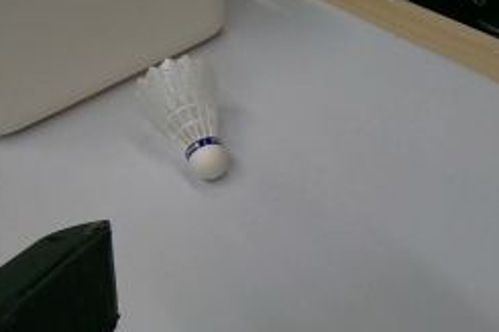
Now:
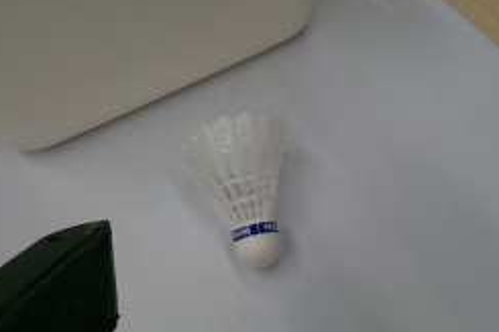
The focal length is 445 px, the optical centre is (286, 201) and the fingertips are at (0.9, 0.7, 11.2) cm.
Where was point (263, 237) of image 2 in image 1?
[211, 148]
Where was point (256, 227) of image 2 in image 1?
[203, 141]
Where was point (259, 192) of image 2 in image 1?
[203, 115]
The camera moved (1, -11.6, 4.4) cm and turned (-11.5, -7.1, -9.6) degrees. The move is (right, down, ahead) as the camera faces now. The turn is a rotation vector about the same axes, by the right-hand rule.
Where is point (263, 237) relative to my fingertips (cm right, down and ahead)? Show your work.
In image 1: (211, 148)
Lens distortion: small
With the camera's turn undone = (211, 148) rotated by (11.5, 7.1, 9.6) degrees = (282, 48)
Shift in y = 48 - 237 = -189 px
Pixels from centre = 48 - 201 = -153 px
Depth = (focal length * move down - pixels from centre * move ahead) / shift = (445 * (-11.6) - (-153) * 4.4) / (-189) = (-5162 - (-673.2)) / (-189) = -4488.8 / (-189) = 23.8 cm
Right of the camera = (x - centre x) * depth / focal length = (263 - 286) * 23.8 / 445 = -1.2 cm
Down from the camera = (y - centre y) * depth / focal length = (237 - 201) * 23.8 / 445 = 1.9 cm
From the fingertips = (right, down, depth) - fingertips = (-1.2, 1.9, 23.8) - (0.9, 0.7, 11.2) = (-2.1, 1.2, 12.6) cm
Would the fingertips close on that exact spot? no
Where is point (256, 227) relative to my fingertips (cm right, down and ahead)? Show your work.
In image 1: (203, 141)
Lens distortion: small
With the camera's turn undone = (203, 141) rotated by (11.5, 7.1, 9.6) degrees = (275, 39)
Shift in y = 39 - 227 = -188 px
Pixels from centre = 39 - 201 = -162 px
Depth = (focal length * move down - pixels from centre * move ahead) / shift = (445 * (-11.6) - (-162) * 4.4) / (-188) = (-5162 - (-712.8)) / (-188) = -4449.2 / (-188) = 23.7 cm
Right of the camera = (x - centre x) * depth / focal length = (256 - 286) * 23.7 / 445 = -1.6 cm
Down from the camera = (y - centre y) * depth / focal length = (227 - 201) * 23.7 / 445 = 1.4 cm
From the fingertips = (right, down, depth) - fingertips = (-1.6, 1.4, 23.7) - (0.9, 0.7, 11.2) = (-2.5, 0.7, 12.5) cm
Would the fingertips close on that exact spot? no
